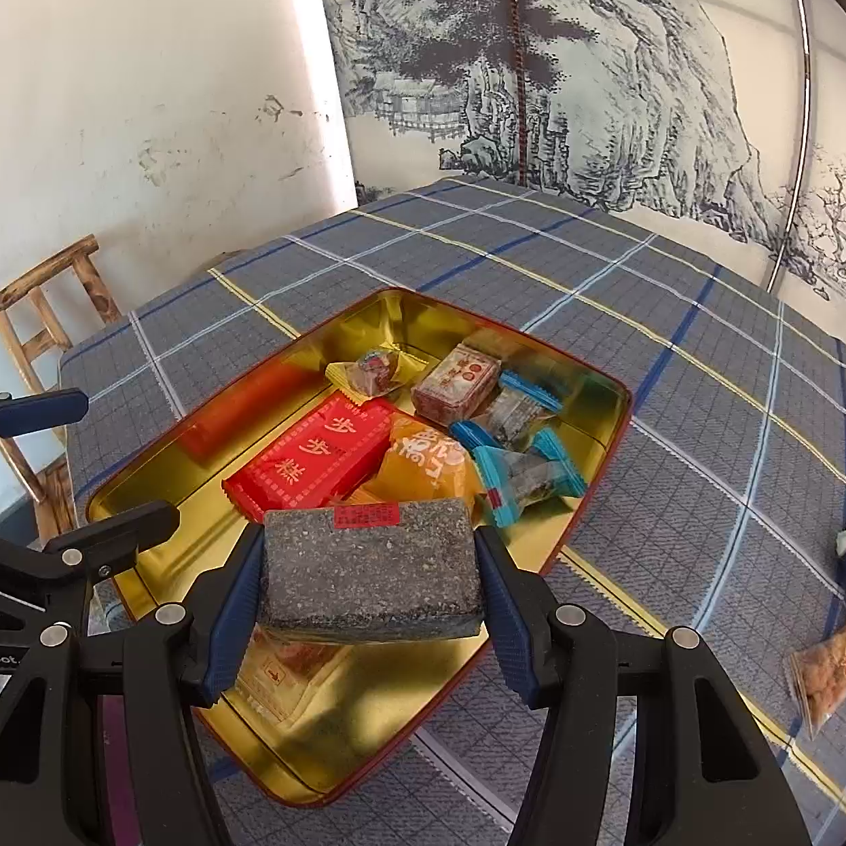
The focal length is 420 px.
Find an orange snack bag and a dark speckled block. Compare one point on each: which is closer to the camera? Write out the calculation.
Orange snack bag: pixel (425, 464), depth ~ 18.7 cm
Dark speckled block: pixel (406, 580), depth ~ 10.0 cm
Compare the depths: 10.0 < 18.7
Closer to the camera: dark speckled block
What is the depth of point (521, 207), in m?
0.510
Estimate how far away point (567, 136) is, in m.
0.538
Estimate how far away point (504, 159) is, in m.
0.659
